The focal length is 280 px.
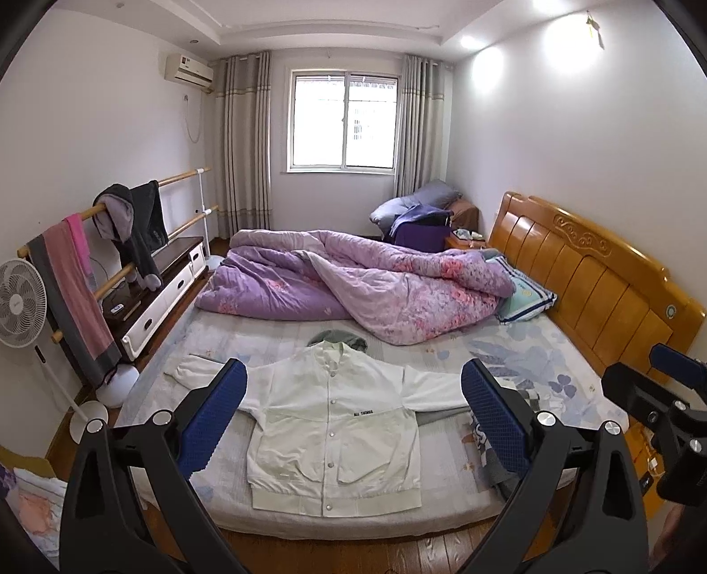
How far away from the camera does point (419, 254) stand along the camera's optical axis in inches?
57.89

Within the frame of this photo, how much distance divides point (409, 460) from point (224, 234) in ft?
11.64

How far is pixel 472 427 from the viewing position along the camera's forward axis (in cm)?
74.0

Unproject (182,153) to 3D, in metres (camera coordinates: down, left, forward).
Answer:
(-1.455, 1.872, 2.307)

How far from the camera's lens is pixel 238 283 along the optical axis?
1.30 metres

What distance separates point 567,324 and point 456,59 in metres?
3.17

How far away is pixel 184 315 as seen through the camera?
1.17 m

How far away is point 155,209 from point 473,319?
2216 millimetres

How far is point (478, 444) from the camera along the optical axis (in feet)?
2.22

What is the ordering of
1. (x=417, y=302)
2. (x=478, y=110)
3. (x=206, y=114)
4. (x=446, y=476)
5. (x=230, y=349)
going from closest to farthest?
(x=446, y=476) < (x=230, y=349) < (x=417, y=302) < (x=478, y=110) < (x=206, y=114)

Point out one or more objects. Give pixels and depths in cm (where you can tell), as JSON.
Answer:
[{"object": "white button-front jacket", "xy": [336, 425], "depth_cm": 77.0}, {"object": "wooden headboard", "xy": [599, 282]}, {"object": "rumpled purple quilt", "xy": [353, 282], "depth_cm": 127.1}, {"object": "fan", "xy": [19, 304]}, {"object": "bed", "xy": [531, 354], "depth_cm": 105.5}]

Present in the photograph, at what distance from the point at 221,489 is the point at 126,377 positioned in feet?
4.46

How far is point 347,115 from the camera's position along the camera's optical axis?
9.658 ft

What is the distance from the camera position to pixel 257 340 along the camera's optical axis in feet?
3.56

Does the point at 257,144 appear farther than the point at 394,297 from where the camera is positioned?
Yes

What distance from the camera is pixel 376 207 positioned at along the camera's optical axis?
3395 mm

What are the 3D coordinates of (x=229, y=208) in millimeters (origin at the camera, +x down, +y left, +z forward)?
(-1020, 1616, 3221)

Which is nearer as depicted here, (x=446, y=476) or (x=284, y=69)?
(x=446, y=476)
